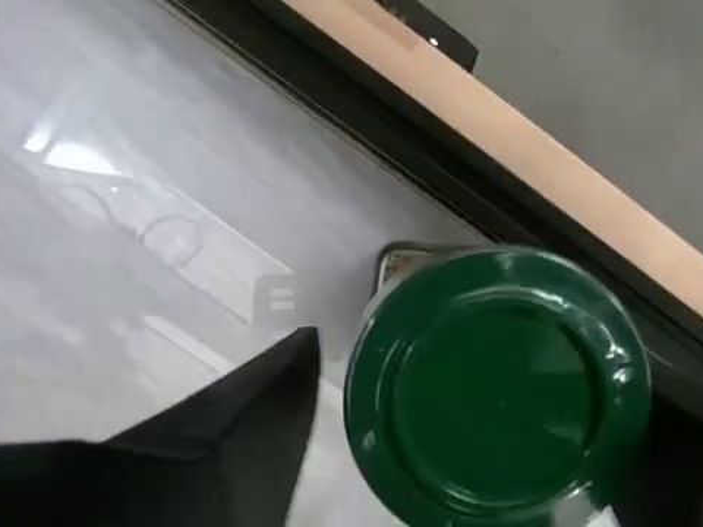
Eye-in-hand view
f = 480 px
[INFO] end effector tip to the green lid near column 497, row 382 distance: 0.04 metres
